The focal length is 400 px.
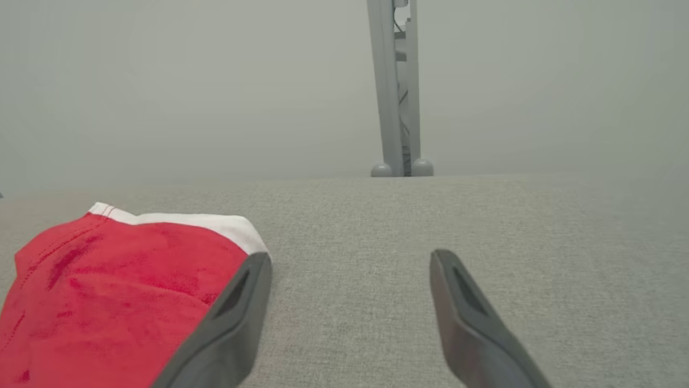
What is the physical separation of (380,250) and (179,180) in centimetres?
65.8

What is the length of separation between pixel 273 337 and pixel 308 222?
0.14 meters

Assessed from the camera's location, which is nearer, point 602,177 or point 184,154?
point 602,177

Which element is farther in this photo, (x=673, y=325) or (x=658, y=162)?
(x=658, y=162)

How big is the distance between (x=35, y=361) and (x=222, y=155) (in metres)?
0.61

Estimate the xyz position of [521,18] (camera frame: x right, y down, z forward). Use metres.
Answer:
(0.252, -0.249, 0.583)

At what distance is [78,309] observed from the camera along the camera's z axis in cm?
22.2

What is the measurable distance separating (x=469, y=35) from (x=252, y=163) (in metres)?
0.44

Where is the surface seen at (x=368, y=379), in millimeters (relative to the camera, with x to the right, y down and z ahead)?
(13, 104, 214)

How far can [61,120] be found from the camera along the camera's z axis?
82.1 centimetres

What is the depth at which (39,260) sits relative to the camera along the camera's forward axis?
0.24m

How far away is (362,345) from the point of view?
23.3cm

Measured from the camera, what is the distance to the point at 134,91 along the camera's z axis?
0.76 m

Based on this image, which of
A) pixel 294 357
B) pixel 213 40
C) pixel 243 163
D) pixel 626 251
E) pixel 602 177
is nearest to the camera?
pixel 294 357

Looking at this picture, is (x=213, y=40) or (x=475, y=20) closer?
(x=475, y=20)

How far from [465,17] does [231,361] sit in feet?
2.06

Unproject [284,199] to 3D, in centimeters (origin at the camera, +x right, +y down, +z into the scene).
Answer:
(-6.4, 0.6, 41.5)

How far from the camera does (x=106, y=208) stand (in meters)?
0.30

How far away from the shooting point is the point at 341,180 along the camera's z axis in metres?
0.44

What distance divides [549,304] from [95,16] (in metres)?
0.81

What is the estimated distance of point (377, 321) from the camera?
248mm

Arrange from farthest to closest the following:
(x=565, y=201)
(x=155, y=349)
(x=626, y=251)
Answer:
1. (x=565, y=201)
2. (x=626, y=251)
3. (x=155, y=349)

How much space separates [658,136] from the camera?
24.44 inches
